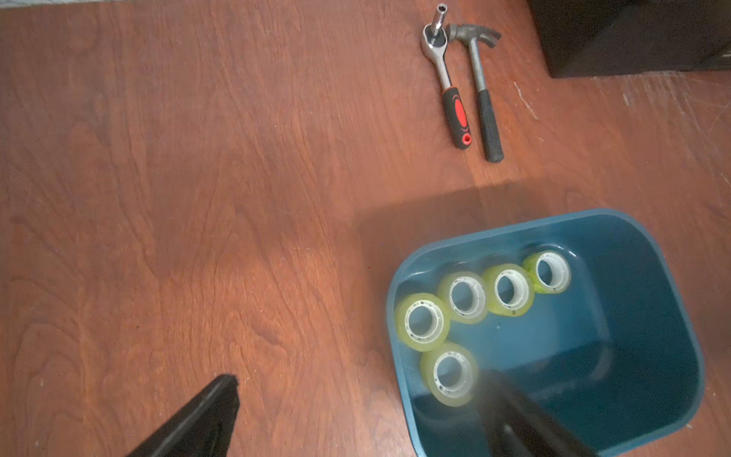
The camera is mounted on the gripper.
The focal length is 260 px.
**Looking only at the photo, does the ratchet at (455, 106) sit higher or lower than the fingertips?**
higher

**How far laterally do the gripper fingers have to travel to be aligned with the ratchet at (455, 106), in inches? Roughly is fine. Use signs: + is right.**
4

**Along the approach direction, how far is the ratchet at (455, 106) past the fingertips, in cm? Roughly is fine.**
26

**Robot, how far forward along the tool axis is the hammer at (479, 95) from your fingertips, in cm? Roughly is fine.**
28

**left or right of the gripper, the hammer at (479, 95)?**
right

